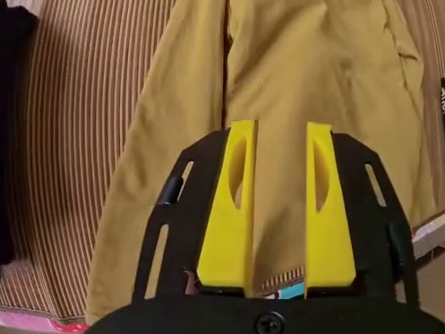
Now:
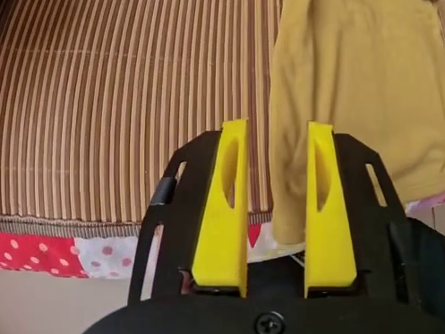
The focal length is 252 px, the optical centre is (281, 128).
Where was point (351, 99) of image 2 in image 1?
[291, 217]
